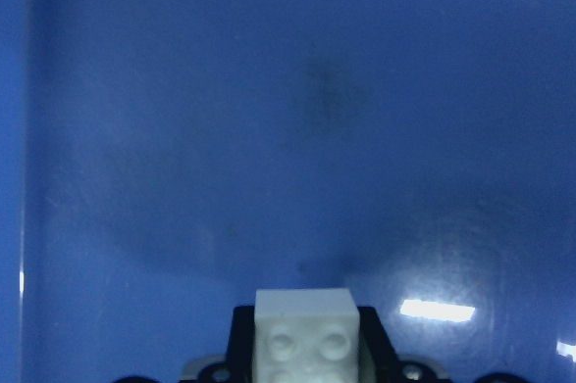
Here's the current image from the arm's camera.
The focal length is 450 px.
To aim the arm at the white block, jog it 0.2 cm to the left and 1.2 cm up.
